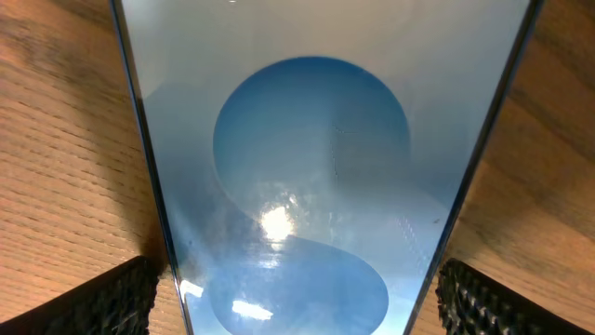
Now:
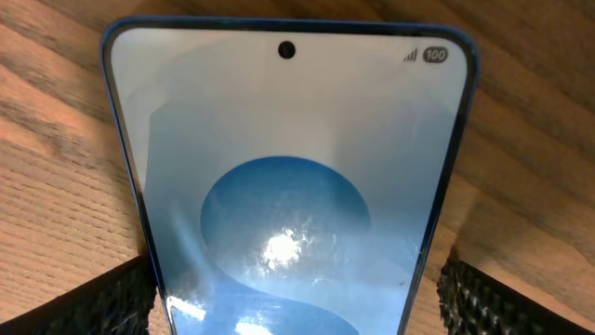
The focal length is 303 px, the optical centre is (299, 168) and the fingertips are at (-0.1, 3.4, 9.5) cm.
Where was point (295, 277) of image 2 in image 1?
[318, 212]
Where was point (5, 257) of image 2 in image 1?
out of view
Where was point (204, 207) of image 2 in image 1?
[216, 127]
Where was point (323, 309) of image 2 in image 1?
[345, 251]
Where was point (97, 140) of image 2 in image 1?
[77, 44]
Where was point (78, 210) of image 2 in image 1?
[60, 137]
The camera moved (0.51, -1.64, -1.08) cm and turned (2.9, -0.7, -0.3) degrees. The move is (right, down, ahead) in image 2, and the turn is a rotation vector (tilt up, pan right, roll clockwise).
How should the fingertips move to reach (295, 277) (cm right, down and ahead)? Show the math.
Same point in image 1: (318, 212)
Lens distortion: small
With the camera's turn undone = (318, 212) rotated by (-2.9, 0.7, 0.3) degrees = (322, 228)
Disparity in y = 228 - 277 = -49 px
Pixels from centre = 228 - 168 = 60 px
Depth = (focal length × move down - pixels from centre × move ahead) / disparity = (303 × (-1.64) - 60 × (-1.08)) / (-49) = (-496.92 - (-64.8)) / (-49) = -432.12 / (-49) = 8.8 cm
Right of the camera = (x - centre x) × depth / focal length = (295 - 299) × 8.8 / 303 = -0.1 cm
Down from the camera = (y - centre y) × depth / focal length = (277 - 168) × 8.8 / 303 = 3.2 cm
From the fingertips = (right, down, depth) - fingertips = (-0.1, 3.2, 8.8) - (-0.1, 3.4, 9.5) = (0.0, -0.2, -0.7) cm
Between the fingers? yes
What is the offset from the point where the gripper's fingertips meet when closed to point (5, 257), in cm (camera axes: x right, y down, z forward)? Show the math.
Same point in image 1: out of view, so can't triangulate
Depth ≈ 9.5 cm
Right of the camera ≈ -9.4 cm
Down from the camera ≈ 2.8 cm
From the fingertips = (right, down, depth) - fingertips = (-9.4, 2.8, 9.5) - (-0.1, 3.4, 9.5) = (-9.3, -0.6, 0.0) cm
Between the fingers? no
